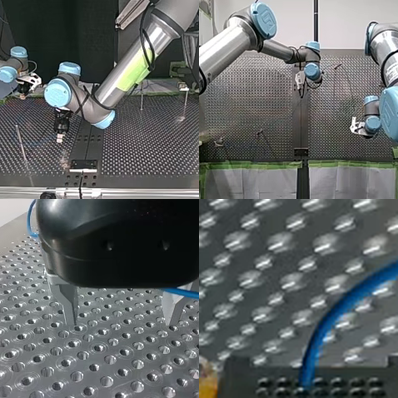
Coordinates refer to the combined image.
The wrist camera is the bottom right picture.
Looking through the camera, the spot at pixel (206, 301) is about 289 mm away.
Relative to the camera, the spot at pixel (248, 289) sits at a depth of 273 mm.
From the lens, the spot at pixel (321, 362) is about 287 mm away.
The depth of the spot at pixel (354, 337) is 268 mm.
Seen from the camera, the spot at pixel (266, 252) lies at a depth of 254 mm.
